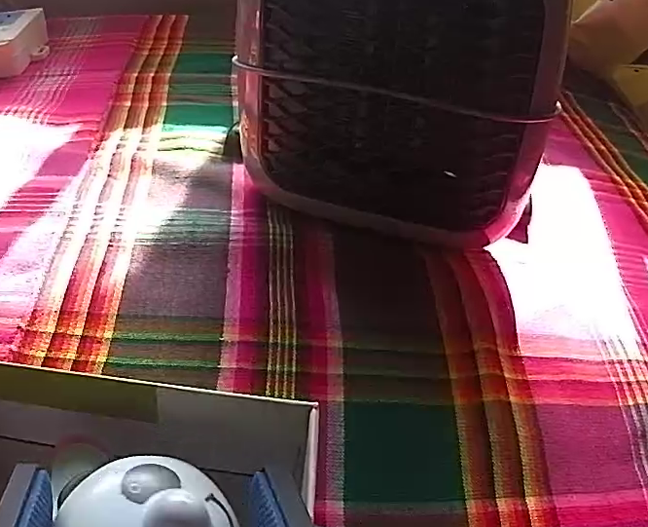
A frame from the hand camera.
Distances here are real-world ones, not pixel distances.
Measured point to point, pixel x=244, y=60 and pixel x=537, y=222 are 6.0 inches apart.
The camera's distance to pixel x=246, y=326 comes out to 7.8 inches.
Behind pixel x=475, y=495, at a greater camera distance, sits pixel x=50, y=313, by 1.0 inches.
Between pixel x=537, y=222 and pixel x=235, y=249, the one lying at greater depth is pixel x=537, y=222.
Judging by eye, pixel x=244, y=60 is 8.3 inches from the camera.
Going straight from pixel x=235, y=249 to pixel x=167, y=292 covers 1.3 inches.
